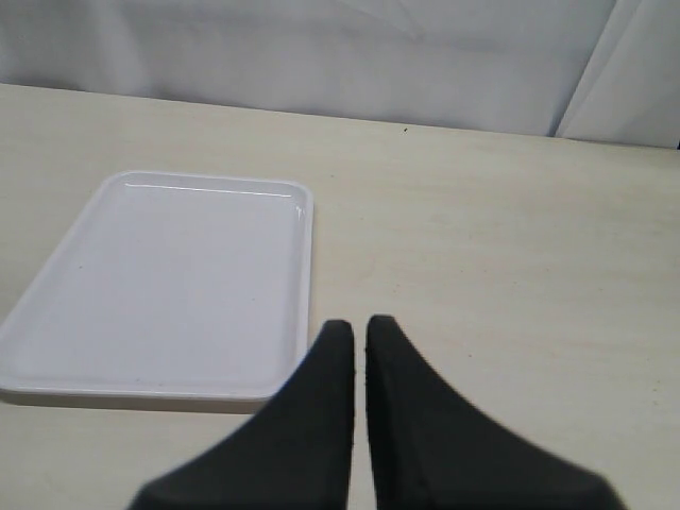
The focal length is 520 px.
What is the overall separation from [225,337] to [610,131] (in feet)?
2.02

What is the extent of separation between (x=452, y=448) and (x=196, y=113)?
690 mm

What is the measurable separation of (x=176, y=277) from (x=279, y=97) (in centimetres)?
38.7

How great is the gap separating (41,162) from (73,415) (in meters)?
0.33

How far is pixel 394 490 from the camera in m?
0.07

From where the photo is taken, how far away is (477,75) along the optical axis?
27.61 inches

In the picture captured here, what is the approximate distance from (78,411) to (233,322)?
0.367 ft

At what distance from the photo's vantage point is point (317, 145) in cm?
65.4

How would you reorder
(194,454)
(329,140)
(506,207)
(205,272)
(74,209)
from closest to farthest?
(194,454) → (205,272) → (74,209) → (506,207) → (329,140)

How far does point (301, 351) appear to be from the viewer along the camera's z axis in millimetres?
363

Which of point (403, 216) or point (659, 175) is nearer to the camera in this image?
point (403, 216)

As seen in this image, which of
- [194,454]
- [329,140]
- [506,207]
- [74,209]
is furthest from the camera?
[329,140]

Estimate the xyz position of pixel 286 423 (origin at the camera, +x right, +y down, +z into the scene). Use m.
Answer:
(-0.007, 0.026, 0.072)

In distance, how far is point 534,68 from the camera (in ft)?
2.27

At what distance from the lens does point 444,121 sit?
0.74m

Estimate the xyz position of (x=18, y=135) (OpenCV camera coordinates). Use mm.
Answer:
(-358, -111, 592)

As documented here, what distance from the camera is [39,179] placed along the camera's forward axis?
0.52 metres

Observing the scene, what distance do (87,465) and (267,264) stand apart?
200mm

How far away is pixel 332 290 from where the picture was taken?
0.43 m

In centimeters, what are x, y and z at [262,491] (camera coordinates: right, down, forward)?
(-0.8, 2.6, 5.3)

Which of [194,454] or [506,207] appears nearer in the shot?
[194,454]

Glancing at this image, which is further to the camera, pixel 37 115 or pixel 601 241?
pixel 37 115

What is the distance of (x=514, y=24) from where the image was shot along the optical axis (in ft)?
2.17
